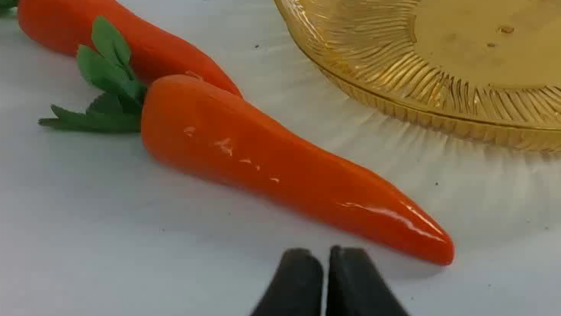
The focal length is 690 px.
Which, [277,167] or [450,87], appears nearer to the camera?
[277,167]

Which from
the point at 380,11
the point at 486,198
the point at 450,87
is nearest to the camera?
the point at 486,198

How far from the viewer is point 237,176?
11.01 inches

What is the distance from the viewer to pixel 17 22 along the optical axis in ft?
1.32

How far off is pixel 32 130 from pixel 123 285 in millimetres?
109

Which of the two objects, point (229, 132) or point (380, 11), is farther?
point (380, 11)

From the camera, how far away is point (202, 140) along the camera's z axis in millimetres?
279

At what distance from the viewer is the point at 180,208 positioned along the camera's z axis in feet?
0.96

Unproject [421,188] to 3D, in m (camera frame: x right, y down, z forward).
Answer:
(0.061, 0.013, 0.294)

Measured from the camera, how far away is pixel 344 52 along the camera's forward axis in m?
0.35

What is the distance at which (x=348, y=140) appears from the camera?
318 millimetres

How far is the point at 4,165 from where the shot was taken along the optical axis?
319 millimetres

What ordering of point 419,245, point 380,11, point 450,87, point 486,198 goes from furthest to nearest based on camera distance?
point 380,11 → point 450,87 → point 486,198 → point 419,245

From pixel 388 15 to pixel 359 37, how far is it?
28 mm

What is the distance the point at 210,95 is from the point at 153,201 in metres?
0.05

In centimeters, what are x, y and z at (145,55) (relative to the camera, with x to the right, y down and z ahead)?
(-6.6, -5.0, 33.5)

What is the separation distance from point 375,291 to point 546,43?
11.74 inches

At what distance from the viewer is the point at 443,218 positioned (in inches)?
11.03

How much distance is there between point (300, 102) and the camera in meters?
0.34

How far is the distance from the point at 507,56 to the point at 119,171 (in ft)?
0.66

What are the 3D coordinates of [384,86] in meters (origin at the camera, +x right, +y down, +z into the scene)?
(0.051, -0.035, 0.332)

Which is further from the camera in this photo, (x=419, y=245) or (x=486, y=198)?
(x=486, y=198)

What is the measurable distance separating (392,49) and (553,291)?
15.4cm
